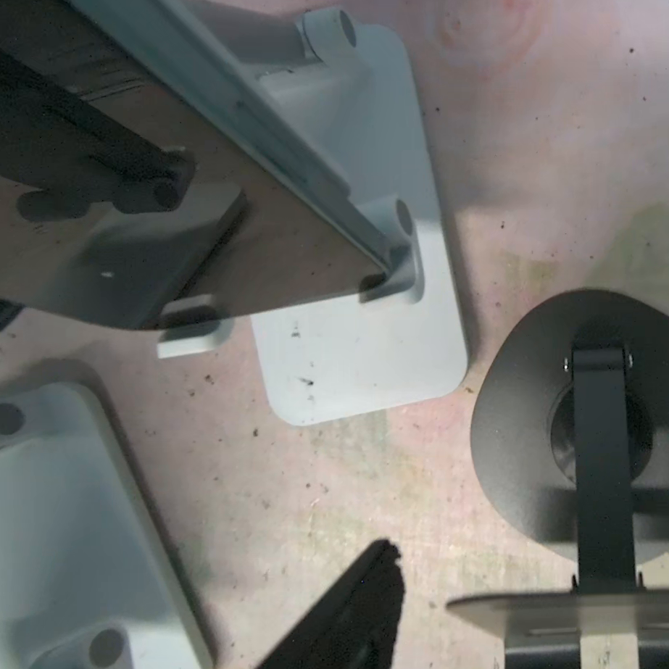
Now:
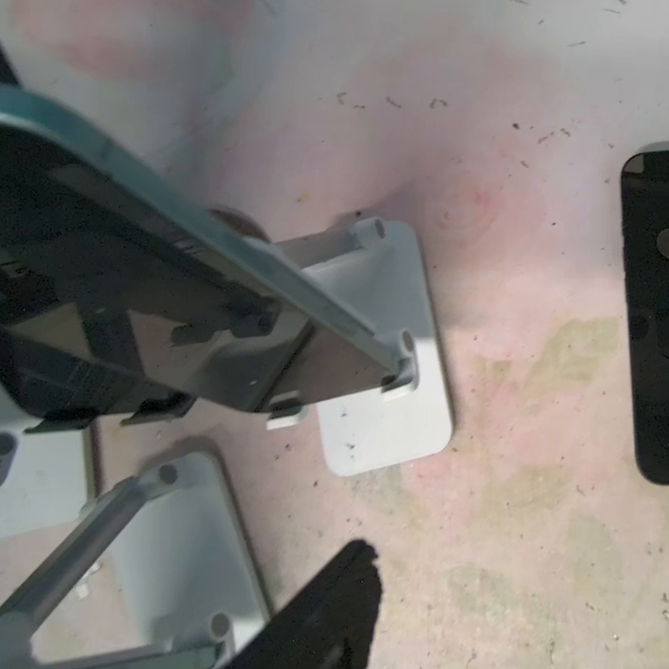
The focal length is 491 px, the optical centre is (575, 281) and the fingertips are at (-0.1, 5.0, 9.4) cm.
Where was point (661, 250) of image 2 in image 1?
out of view
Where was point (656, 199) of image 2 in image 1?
out of view
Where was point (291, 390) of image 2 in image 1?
[202, 295]
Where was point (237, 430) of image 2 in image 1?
[126, 352]
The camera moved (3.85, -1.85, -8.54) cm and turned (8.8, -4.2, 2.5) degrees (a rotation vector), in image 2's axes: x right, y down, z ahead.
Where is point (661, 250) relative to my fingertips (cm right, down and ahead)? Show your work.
Match in image 1: out of view, so can't triangulate
Depth ≈ 23.7 cm
Right of the camera = (x − centre x) × depth ÷ focal length = (661 − 575) × 23.7 ÷ 491 = 4.2 cm
Down from the camera = (y − centre y) × depth ÷ focal length = (250 − 281) × 23.7 ÷ 491 = -1.5 cm
From the fingertips = (right, down, depth) − fingertips = (4.2, -1.5, 23.7) − (-0.1, 5.0, 9.4) = (4.3, -6.5, 14.3) cm
Between the fingers? no
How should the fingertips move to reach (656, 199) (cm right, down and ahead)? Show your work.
Match in image 1: out of view, so can't triangulate
Depth ≈ 23.8 cm
Right of the camera ≈ 3.9 cm
Down from the camera ≈ -3.7 cm
From the fingertips = (right, down, depth) − fingertips = (3.9, -3.7, 23.8) − (-0.1, 5.0, 9.4) = (4.0, -8.7, 14.4) cm
Between the fingers? no
